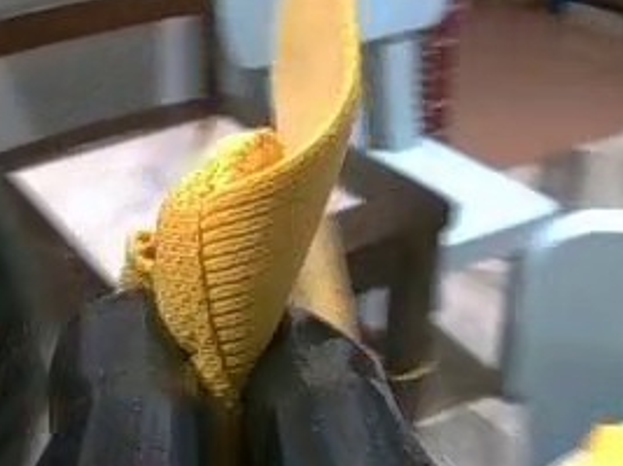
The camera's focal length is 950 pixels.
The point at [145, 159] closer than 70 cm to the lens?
no
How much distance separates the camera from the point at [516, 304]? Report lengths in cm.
53.0 cm
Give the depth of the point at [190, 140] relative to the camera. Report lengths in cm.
105.4 cm
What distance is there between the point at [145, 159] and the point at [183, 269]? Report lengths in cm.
95.3 cm
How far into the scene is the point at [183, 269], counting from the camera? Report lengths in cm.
7.7 cm
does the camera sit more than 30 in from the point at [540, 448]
no
